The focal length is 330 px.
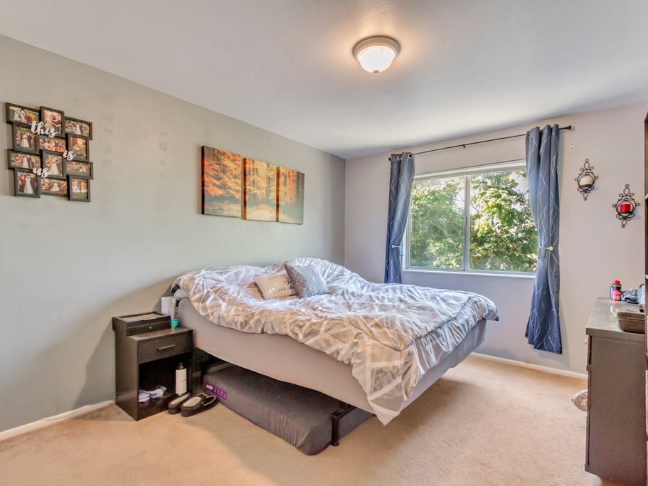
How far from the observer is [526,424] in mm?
2256

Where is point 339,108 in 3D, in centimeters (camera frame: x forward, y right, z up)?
(306, 14, 124)

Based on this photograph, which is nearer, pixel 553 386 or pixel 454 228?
pixel 553 386

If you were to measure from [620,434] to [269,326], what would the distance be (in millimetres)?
1872

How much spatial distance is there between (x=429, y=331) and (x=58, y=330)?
243cm

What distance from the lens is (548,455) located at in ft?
6.28

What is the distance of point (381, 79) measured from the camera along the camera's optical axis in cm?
252

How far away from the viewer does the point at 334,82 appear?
2.58 m

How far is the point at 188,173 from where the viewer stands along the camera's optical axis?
9.76 feet

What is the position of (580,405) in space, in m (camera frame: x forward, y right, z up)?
(1.99, 1.53, -0.97)

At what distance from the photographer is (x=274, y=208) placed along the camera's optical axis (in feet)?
12.3

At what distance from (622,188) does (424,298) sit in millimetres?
2061

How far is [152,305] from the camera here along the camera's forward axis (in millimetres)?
2740

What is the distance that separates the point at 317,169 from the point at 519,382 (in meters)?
3.21

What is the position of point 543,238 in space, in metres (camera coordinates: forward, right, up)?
(3.29, 2.17, 0.05)

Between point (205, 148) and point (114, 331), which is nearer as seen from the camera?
point (114, 331)

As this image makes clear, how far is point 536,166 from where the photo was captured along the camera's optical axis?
3.34 meters

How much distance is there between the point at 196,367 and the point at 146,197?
4.74ft

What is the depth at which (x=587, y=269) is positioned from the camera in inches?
123

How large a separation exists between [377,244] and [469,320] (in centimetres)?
221

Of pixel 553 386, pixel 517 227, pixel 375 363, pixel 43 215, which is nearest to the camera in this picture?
pixel 375 363

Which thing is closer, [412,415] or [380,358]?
[380,358]

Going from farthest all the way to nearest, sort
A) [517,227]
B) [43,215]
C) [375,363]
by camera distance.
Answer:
1. [517,227]
2. [43,215]
3. [375,363]
